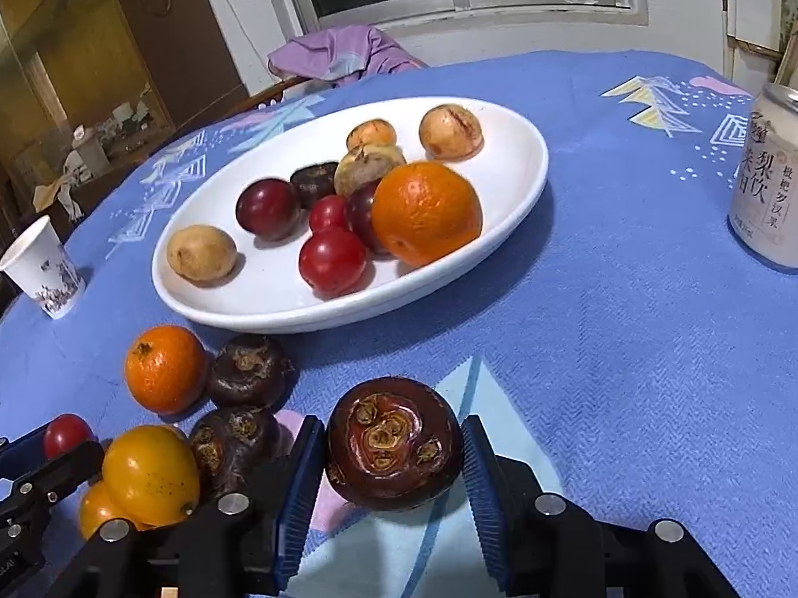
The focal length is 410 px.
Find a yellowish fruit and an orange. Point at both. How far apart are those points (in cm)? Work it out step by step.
Yellowish fruit: pixel (148, 468), depth: about 11.4 cm
Orange: pixel (426, 209), depth: about 15.4 cm
Gap across the image: about 13.2 cm
Depth gap = 15.4 - 11.4 = 4.0 cm
Distance = sqrt(gap across the image^2 + depth gap^2) = sqrt(13.2^2 + 4.0^2) = 13.8 cm
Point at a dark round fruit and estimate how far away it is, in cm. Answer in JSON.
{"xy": [396, 447], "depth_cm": 10.9}
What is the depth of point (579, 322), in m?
0.17
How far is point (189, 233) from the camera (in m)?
0.22
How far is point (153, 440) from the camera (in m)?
0.12
